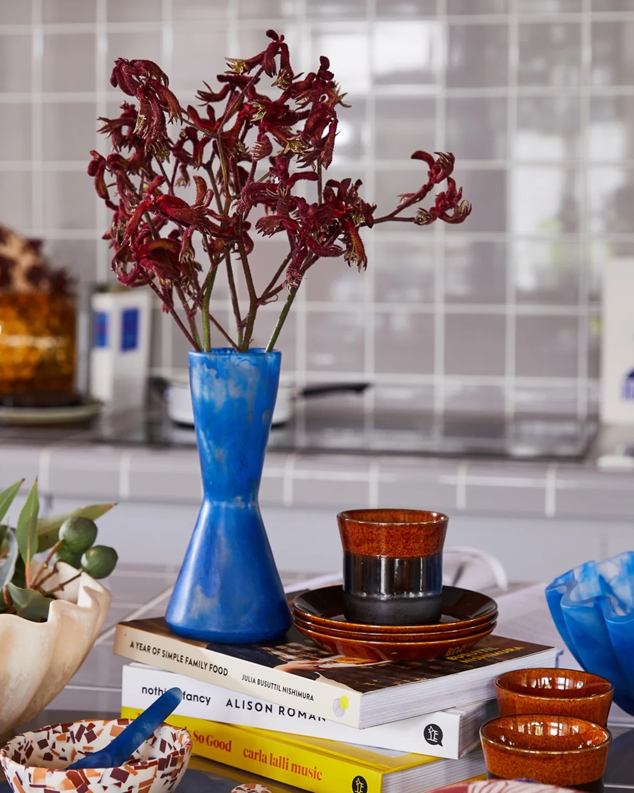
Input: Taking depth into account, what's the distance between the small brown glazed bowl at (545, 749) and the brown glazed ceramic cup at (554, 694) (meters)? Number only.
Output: 0.09
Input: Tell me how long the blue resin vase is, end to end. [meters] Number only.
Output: 0.25
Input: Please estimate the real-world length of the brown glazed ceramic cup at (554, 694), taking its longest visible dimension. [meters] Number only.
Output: 0.09
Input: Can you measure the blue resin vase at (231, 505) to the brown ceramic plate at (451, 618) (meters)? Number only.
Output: 0.21
